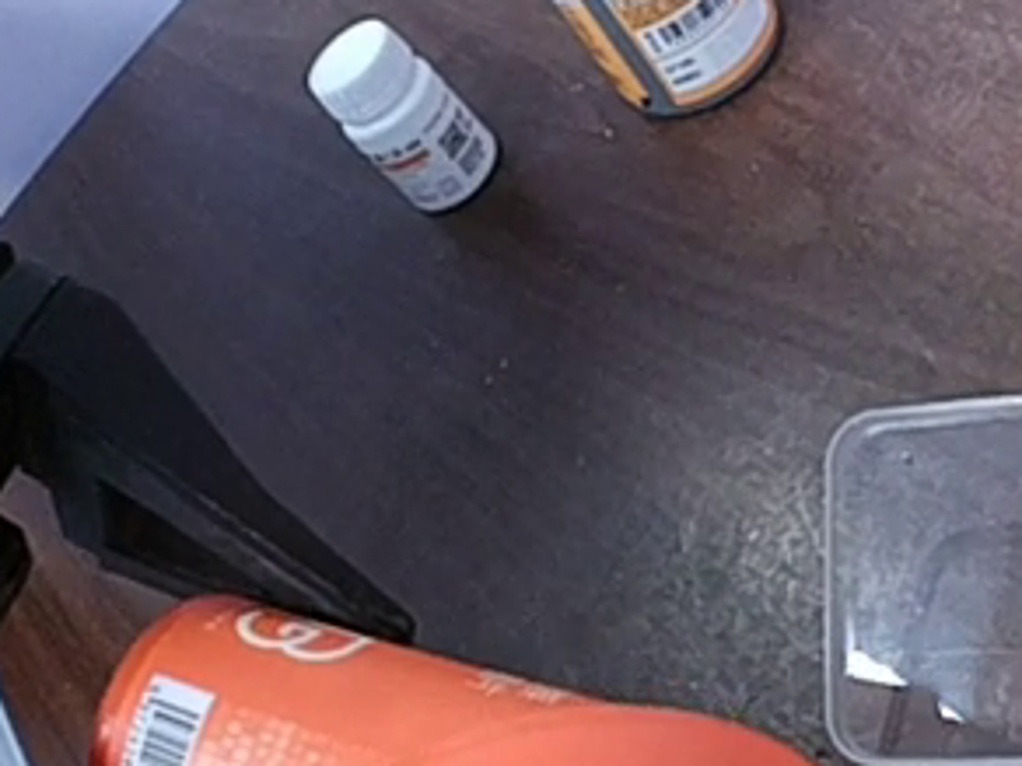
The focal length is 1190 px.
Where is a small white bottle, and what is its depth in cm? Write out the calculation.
Location: (404, 117)
Opposite edges: (330, 43), (479, 192)
Apparent size = √((479 - 330)² + (192 - 43)²) = 211 px
Actual size ≈ 6.5 cm
Distance from the camera = focal length · actual size / apparent size = 1190 · 6.5 / 211 = 36.7 cm
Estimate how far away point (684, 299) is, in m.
0.30
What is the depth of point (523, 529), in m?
0.29
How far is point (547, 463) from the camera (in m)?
0.29
